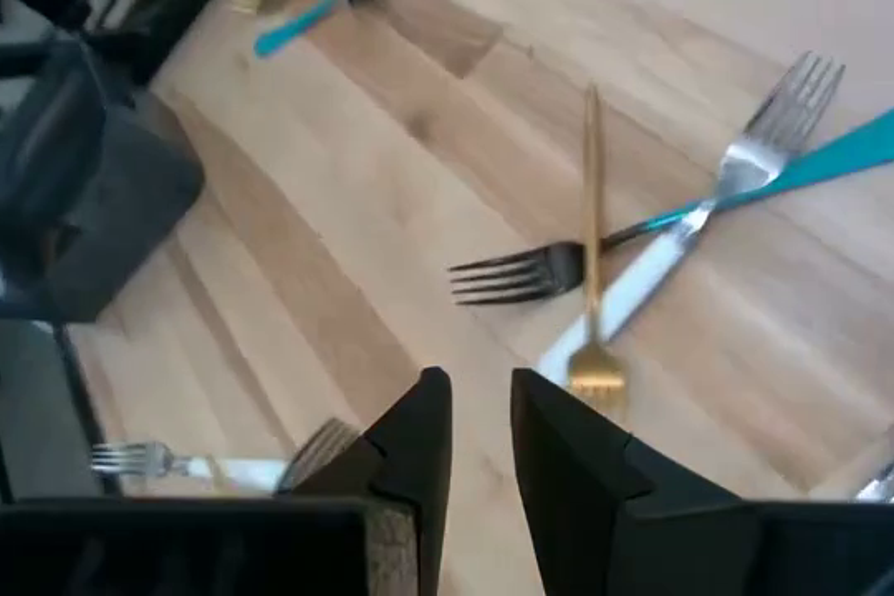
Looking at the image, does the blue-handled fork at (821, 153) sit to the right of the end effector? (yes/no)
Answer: Yes.
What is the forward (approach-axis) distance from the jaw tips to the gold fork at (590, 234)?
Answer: Roughly 6 inches.
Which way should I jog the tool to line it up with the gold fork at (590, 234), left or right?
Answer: Right.
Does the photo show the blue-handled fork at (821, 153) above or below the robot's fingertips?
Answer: Above.
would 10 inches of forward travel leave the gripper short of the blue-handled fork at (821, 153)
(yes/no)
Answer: No.
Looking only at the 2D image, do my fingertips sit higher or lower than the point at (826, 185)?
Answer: Lower.
